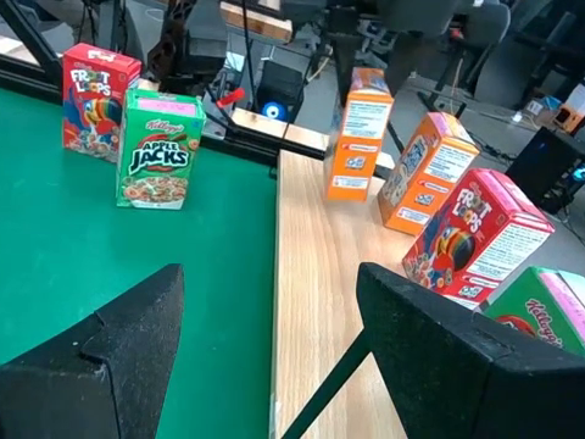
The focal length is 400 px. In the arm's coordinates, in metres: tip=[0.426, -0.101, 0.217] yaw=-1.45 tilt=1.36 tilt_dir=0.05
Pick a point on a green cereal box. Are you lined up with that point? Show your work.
Green cereal box: pixel (165, 117)
Where the gripper would land if lowered straight down: below the image
Gap right in the image ≈ -0.061 m
Gap up in the image ≈ 0.284 m
Image right, in the arm's axes = (cos(yaw), sin(yaw)) = (cos(-1.45), sin(-1.45)) = (0.121, -0.993)
Image up, in the arm's axes = (-sin(yaw), cos(yaw)) = (0.993, 0.121)
Move = gap right · image right + gap up · image up = -0.061 · (0.121, -0.993) + 0.284 · (0.993, 0.121) = (0.275, 0.095) m
New position = tip + move = (0.426, -0.101) + (0.275, 0.095) = (0.701, -0.006) m
Length of the move = √(0.275² + 0.095²) = 0.291 m
Lined up (within 0.02 m)? 0.291 ≥ 0.02, so no
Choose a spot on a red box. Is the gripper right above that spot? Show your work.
Red box: pixel (486, 229)
Where the gripper would land if lowered straight down: below the image
Gap right in the image ≈ 0.210 m
Gap up in the image ≈ 0.177 m
Image right, in the arm's axes = (cos(yaw), sin(yaw)) = (cos(-1.45), sin(-1.45)) = (0.121, -0.993)
Image up, in the arm's axes = (-sin(yaw), cos(yaw)) = (0.993, 0.121)
Move = gap right · image right + gap up · image up = 0.210 · (0.121, -0.993) + 0.177 · (0.993, 0.121) = (0.201, -0.187) m
New position = tip + move = (0.426, -0.101) + (0.201, -0.187) = (0.627, -0.288) m
Length of the move = √(0.201² + (-0.187)²) = 0.275 m
Lined up (within 0.02 m)? 0.275 ≥ 0.02, so no
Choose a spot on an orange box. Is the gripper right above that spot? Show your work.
Orange box: pixel (441, 151)
Where the gripper would land if lowered straight down: below the image
Gap right in the image ≈ 0.212 m
Gap up in the image ≈ 0.291 m
Image right, in the arm's axes = (cos(yaw), sin(yaw)) = (cos(-1.45), sin(-1.45)) = (0.121, -0.993)
Image up, in the arm's axes = (-sin(yaw), cos(yaw)) = (0.993, 0.121)
Move = gap right · image right + gap up · image up = 0.212 · (0.121, -0.993) + 0.291 · (0.993, 0.121) = (0.315, -0.175) m
New position = tip + move = (0.426, -0.101) + (0.315, -0.175) = (0.741, -0.276) m
Length of the move = √(0.315² + (-0.175)²) = 0.360 m
Lined up (within 0.02 m)? 0.360 ≥ 0.02, so no
